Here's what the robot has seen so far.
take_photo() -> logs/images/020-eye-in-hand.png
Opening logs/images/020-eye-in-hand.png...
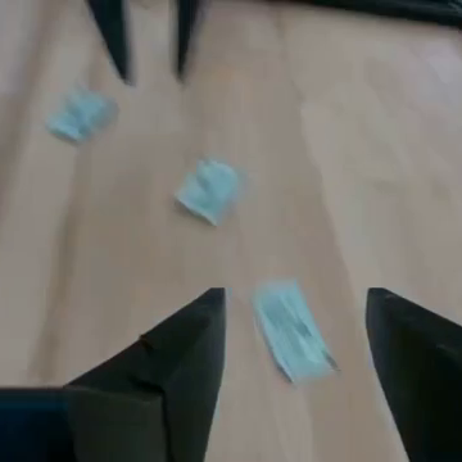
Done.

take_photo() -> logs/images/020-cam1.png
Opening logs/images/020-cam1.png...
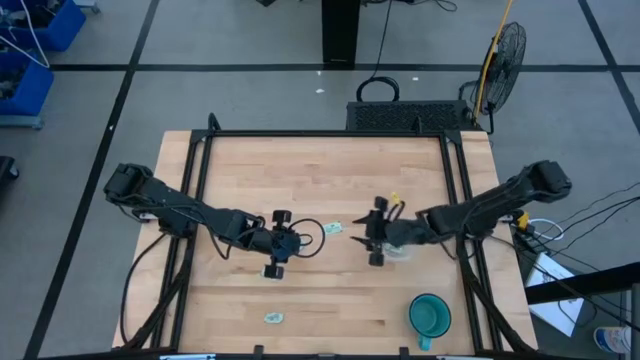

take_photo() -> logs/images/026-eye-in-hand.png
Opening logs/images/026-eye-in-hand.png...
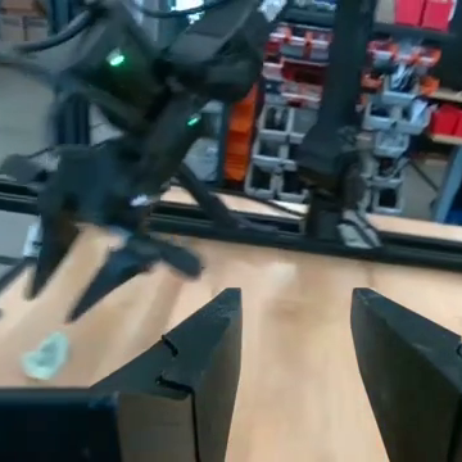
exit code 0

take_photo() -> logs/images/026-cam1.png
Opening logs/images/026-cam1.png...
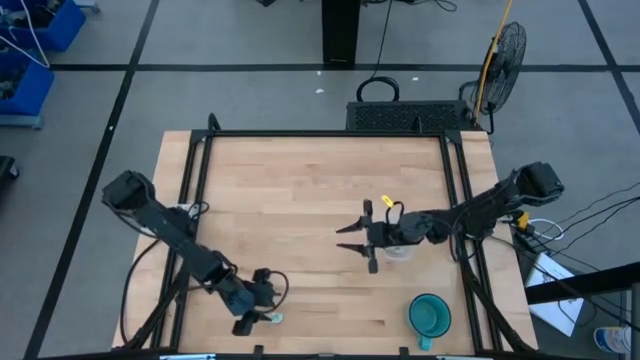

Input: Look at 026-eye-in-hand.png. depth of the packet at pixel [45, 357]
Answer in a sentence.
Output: I'd say 14.1 in.
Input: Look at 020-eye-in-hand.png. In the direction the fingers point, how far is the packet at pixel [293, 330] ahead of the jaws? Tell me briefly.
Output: 5.0 in more.
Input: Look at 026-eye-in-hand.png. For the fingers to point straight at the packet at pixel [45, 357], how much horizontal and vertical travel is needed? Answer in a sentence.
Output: Correction is 7.6 in to the left and 6.8 in down.
